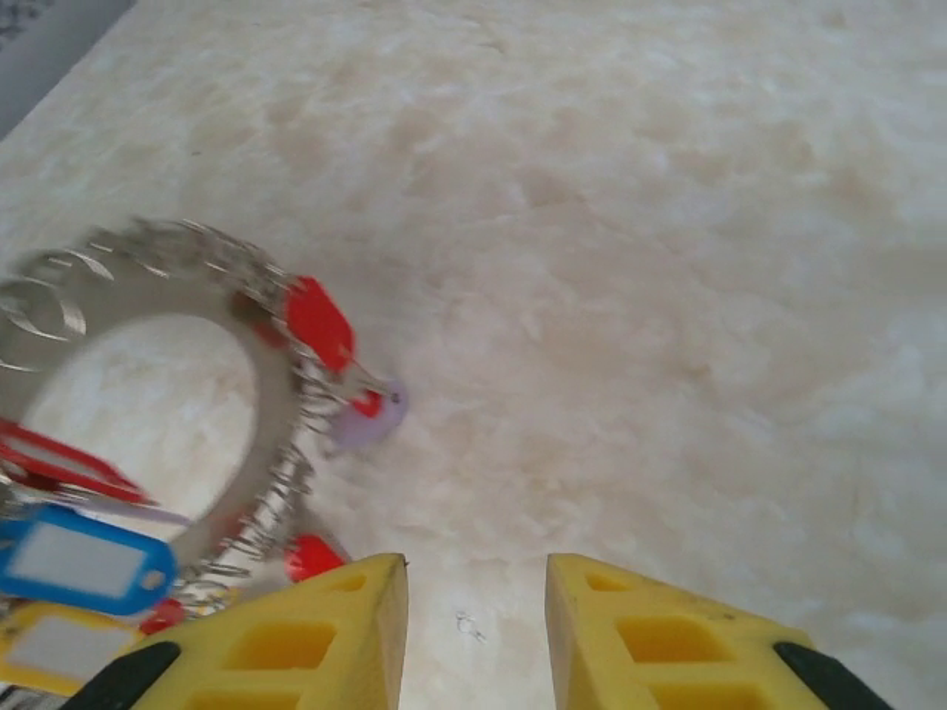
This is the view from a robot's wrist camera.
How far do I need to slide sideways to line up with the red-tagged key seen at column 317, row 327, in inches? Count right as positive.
-2
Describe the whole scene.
A yellow two-fingered gripper is over a pale, mottled surface. On the left is a grey metal ring with many small hooks or loops around it, holding coloured tags in red, blue, yellow and purple. The right side of the surface is empty.
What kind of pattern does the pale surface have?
Mottled beige and cream patches
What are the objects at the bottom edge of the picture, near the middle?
Two yellow gripper fingers
